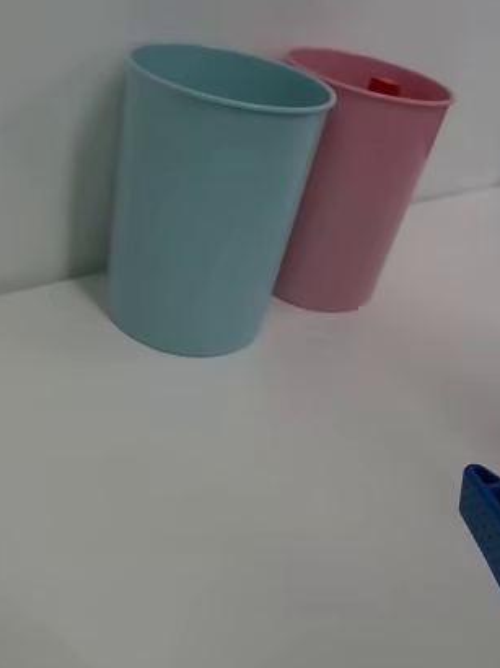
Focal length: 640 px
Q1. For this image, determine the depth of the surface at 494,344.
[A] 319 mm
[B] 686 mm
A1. B

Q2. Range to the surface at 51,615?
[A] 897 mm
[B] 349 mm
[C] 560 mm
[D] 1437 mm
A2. B

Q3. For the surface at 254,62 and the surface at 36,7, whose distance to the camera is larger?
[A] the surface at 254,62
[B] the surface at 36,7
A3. A

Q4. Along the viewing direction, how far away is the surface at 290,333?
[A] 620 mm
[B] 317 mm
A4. A

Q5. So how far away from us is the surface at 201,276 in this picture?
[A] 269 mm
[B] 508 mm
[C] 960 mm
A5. B

